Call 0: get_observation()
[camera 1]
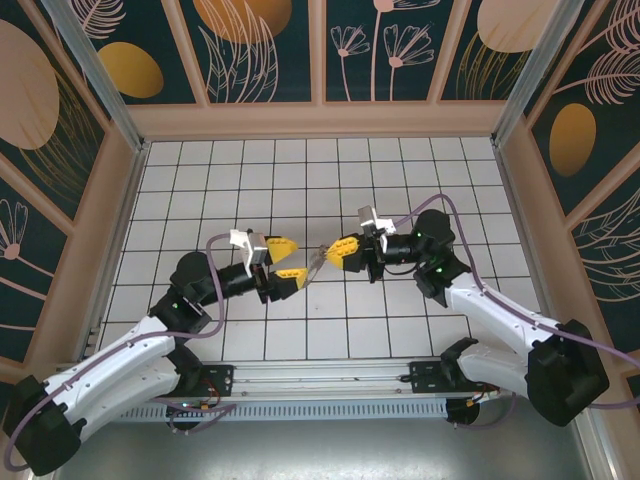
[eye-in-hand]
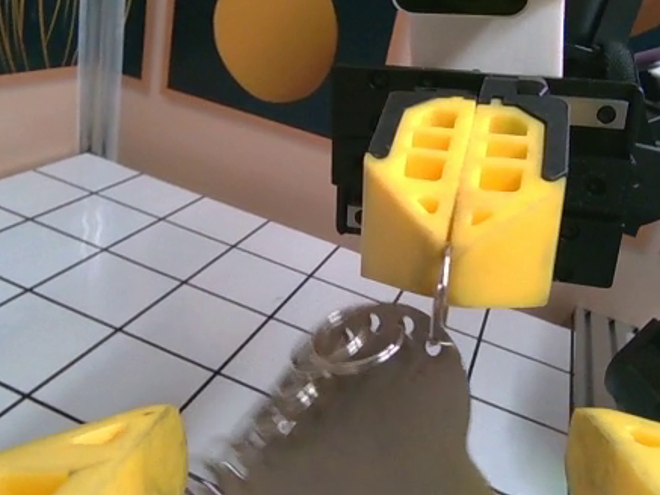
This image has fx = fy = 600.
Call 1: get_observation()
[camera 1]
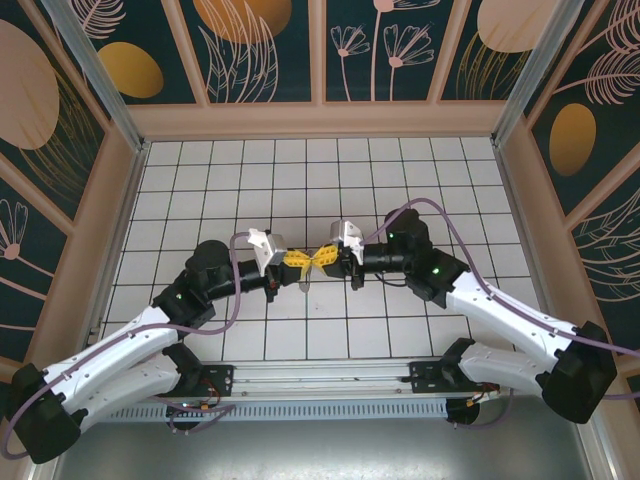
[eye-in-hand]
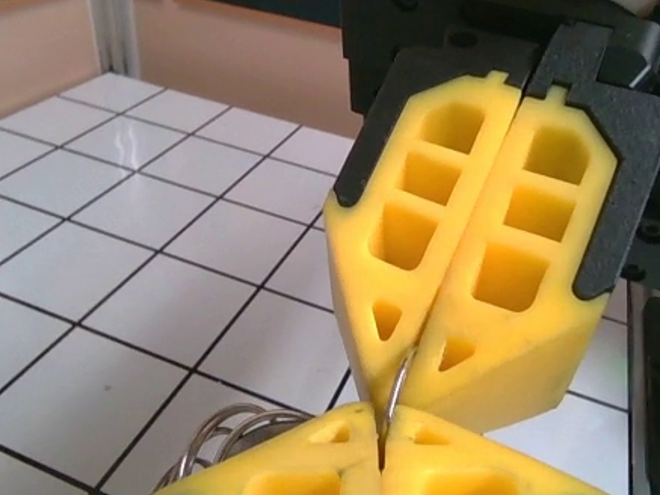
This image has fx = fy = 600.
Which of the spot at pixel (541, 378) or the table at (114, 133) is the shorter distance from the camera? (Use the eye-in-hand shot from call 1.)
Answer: I'd say the spot at pixel (541, 378).
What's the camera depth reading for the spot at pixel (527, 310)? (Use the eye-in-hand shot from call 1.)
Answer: 9.4 centimeters from the camera.
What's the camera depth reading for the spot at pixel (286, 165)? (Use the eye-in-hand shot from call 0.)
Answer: The depth is 82.7 centimeters.
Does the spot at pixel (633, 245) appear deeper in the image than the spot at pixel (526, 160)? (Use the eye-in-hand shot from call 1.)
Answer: yes
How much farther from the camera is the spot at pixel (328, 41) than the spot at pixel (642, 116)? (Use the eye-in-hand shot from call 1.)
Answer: Depth difference is 64.7 centimeters.
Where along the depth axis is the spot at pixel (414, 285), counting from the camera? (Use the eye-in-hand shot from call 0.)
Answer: The camera is 14.0 centimeters from the spot at pixel (414, 285).
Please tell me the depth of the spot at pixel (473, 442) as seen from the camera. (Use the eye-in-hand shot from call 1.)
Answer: 7.8 centimeters from the camera.
